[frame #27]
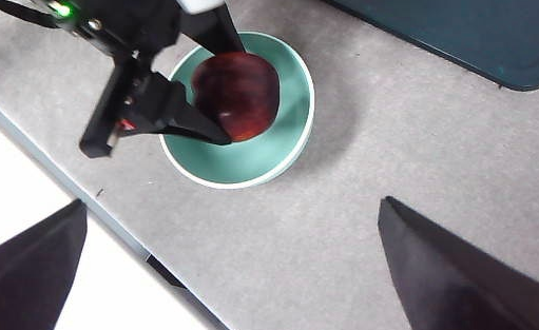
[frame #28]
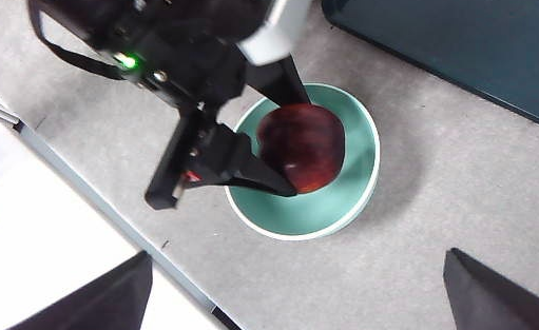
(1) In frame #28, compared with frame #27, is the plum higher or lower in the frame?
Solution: lower
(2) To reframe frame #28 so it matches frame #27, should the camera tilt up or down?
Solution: down
